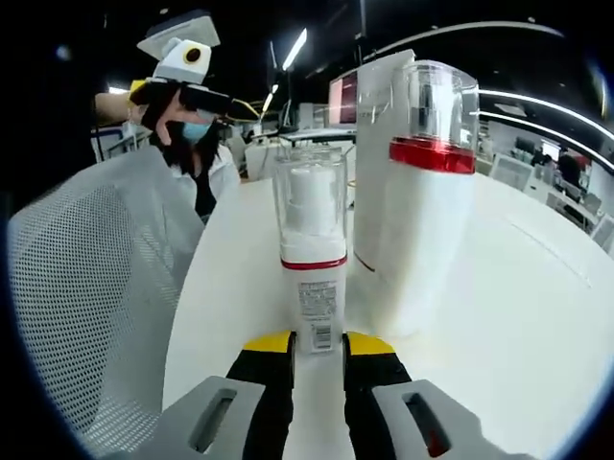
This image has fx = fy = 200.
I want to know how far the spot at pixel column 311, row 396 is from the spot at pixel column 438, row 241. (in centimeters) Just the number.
11.5
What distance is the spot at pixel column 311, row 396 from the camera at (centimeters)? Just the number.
9.7
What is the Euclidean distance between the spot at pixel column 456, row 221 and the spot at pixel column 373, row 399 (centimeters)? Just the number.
8.4
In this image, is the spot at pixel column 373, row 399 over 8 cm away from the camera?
No.
